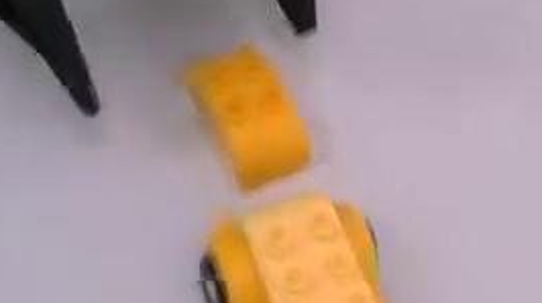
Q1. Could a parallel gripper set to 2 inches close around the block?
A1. yes

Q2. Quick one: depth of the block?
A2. It's 12.7 inches away.

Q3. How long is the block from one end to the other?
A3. That's around 2.3 inches.

